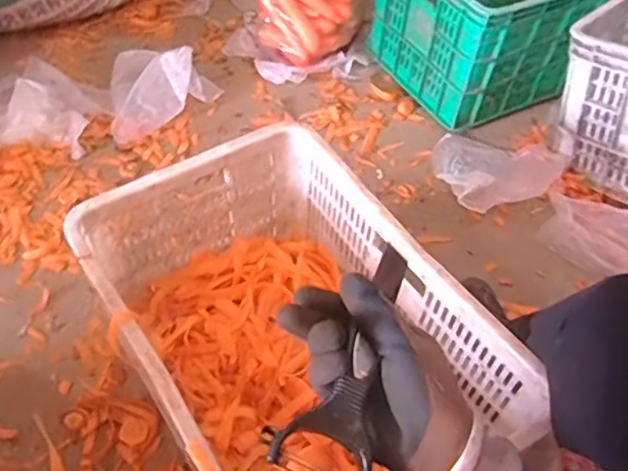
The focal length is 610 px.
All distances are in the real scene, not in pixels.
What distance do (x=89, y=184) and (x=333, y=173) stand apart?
1.779 feet

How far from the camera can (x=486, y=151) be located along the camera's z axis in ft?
4.040

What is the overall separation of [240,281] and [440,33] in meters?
0.641

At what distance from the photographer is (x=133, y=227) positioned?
0.813 meters

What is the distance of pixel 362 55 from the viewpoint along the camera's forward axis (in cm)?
141.7

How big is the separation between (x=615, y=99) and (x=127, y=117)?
34.49 inches

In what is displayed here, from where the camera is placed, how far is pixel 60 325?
94.6 cm

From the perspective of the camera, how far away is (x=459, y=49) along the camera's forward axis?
45.39 inches

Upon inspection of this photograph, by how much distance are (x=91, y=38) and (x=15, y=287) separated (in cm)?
68.6

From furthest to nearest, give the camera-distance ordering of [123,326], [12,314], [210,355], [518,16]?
[518,16] > [12,314] > [210,355] > [123,326]

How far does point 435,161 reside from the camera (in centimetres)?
121.2

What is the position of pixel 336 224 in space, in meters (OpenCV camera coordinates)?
(0.031, -0.013, 0.873)

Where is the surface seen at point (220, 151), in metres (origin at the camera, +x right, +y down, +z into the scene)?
(-0.128, -0.111, 0.831)

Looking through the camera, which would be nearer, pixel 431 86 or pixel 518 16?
pixel 518 16

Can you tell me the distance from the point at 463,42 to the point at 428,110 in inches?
7.04

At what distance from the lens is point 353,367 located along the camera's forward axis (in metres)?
0.368

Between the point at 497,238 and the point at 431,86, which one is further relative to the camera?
the point at 431,86

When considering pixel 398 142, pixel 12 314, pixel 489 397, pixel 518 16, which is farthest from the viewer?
pixel 398 142

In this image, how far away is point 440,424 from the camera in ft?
1.145

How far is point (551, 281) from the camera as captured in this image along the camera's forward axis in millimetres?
1064

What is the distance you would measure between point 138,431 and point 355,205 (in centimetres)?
44.5

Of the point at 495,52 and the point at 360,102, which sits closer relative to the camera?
the point at 495,52

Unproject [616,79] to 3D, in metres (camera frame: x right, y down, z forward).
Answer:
(0.482, -0.246, 1.032)
